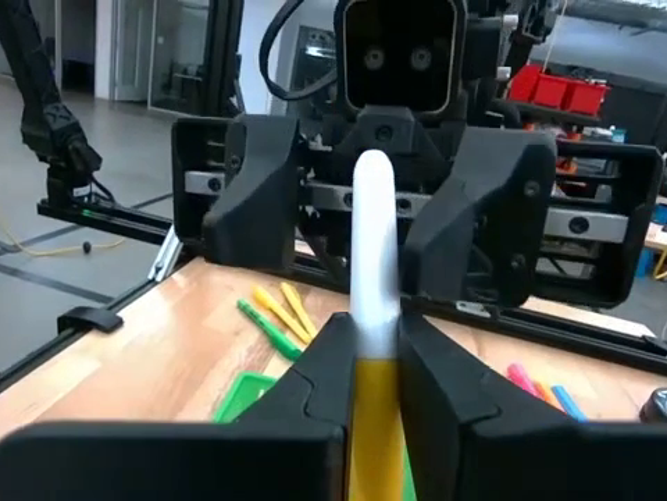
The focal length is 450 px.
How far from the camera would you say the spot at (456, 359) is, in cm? 7.9 cm
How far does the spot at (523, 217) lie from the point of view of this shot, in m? 0.146 m
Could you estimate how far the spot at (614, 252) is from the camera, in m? 0.160 m
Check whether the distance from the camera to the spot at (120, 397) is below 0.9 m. yes
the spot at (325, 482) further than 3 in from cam no
